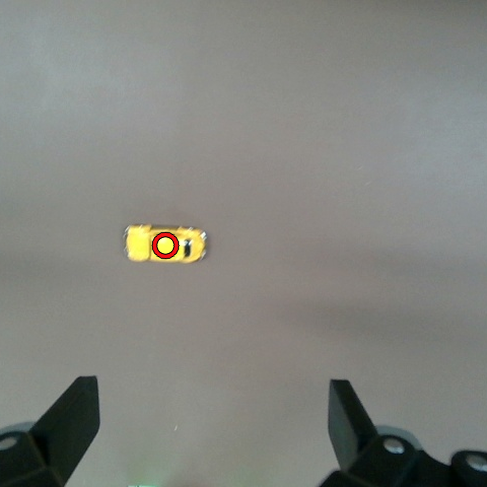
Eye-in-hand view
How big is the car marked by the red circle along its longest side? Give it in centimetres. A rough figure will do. 11 cm.
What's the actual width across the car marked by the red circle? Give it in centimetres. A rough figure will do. 5 cm.
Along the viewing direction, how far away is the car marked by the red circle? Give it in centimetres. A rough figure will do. 52 cm.
